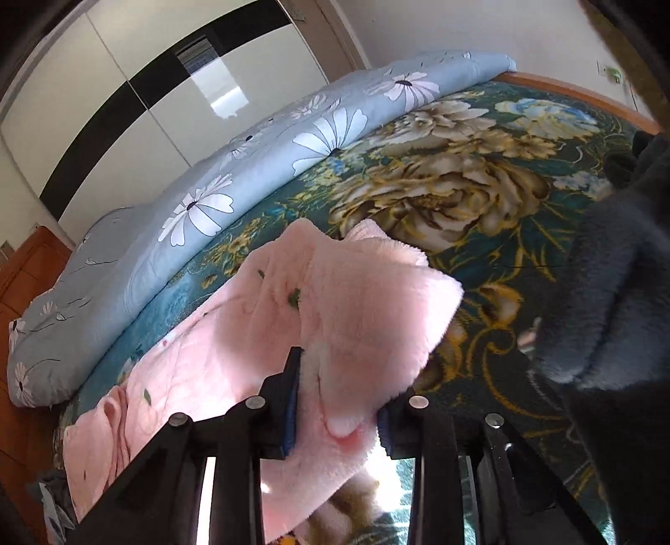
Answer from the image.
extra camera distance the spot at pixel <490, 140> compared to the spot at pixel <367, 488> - 14.6 centimeters
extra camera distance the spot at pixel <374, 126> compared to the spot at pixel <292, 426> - 32.4 centimeters
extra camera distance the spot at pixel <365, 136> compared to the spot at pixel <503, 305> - 27.6 centimeters
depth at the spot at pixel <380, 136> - 39.2 centimeters
